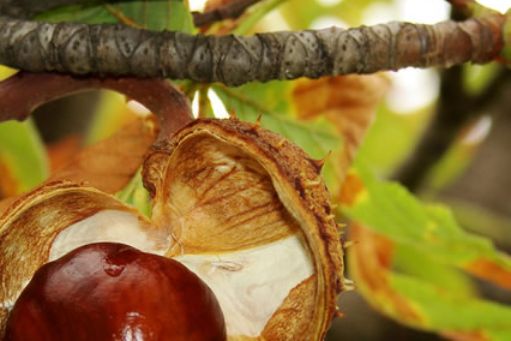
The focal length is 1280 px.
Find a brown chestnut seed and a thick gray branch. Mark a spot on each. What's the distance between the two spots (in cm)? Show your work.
Brown chestnut seed: pixel (115, 336), depth ~ 18.7 cm
Thick gray branch: pixel (227, 48), depth ~ 20.0 cm
Offset in the image plane ~ 4.7 cm
Depth offset = 20.0 - 18.7 = 1.3 cm
Straight-line distance = sqrt(offset in the image plane**2 + depth offset**2) = sqrt(4.7**2 + 1.3**2) = 4.9 cm
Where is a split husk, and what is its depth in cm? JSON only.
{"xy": [194, 225], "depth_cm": 21.3}
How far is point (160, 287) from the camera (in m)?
0.192
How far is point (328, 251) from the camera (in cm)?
18.9
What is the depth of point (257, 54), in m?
0.201
